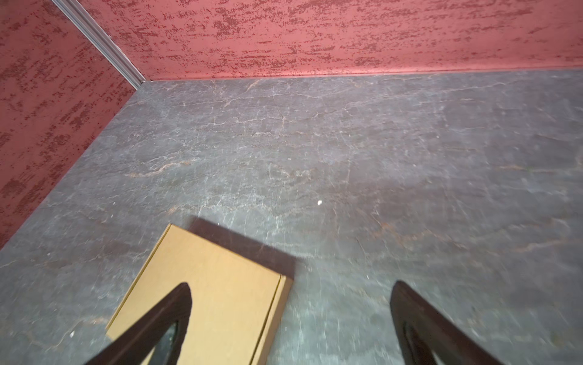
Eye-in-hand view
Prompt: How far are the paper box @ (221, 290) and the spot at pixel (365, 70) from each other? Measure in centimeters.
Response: 46.4 cm

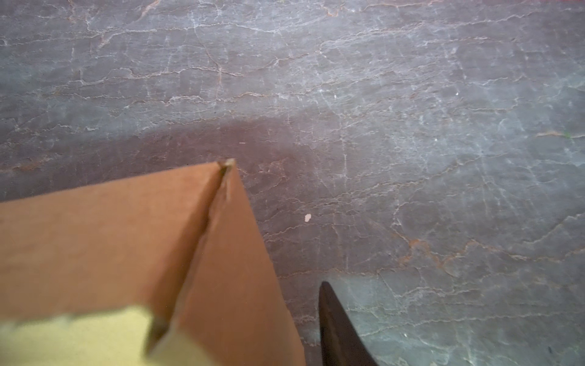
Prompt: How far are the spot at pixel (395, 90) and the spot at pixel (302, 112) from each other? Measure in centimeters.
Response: 10.6 cm

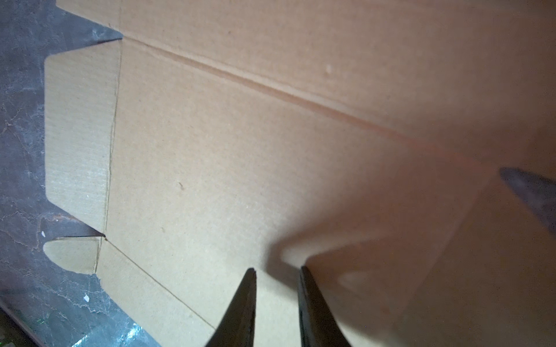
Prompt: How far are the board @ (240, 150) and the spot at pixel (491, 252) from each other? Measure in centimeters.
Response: 10.4 cm

